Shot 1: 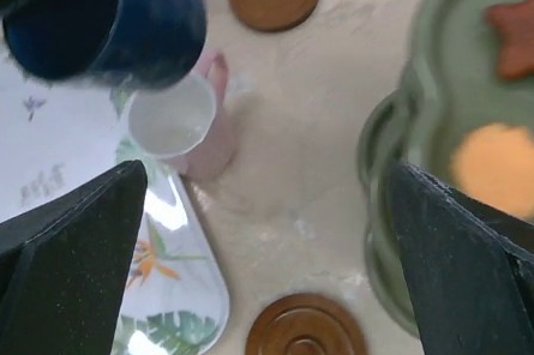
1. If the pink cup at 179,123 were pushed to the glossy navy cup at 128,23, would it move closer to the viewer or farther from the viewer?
Closer
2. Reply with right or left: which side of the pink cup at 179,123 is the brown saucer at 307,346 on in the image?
Right
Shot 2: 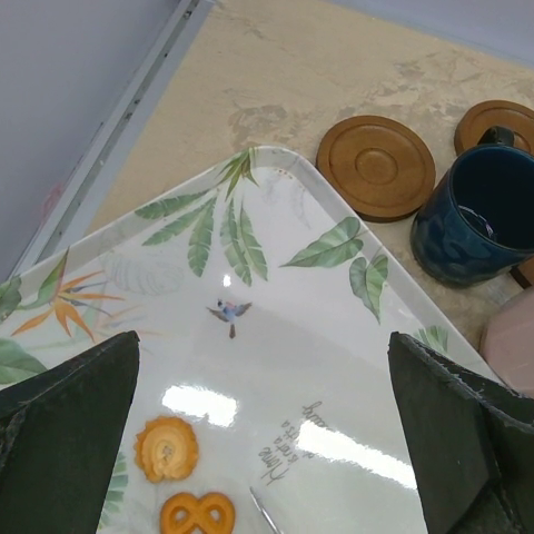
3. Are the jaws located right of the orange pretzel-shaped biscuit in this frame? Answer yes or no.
Yes
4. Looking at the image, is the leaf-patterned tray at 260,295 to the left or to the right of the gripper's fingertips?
Left
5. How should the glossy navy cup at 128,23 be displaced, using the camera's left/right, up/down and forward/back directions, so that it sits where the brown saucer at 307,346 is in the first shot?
10.7 centimetres to the right, 25.3 centimetres down and 17.5 centimetres forward
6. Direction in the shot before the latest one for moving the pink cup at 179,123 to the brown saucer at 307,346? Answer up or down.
Down
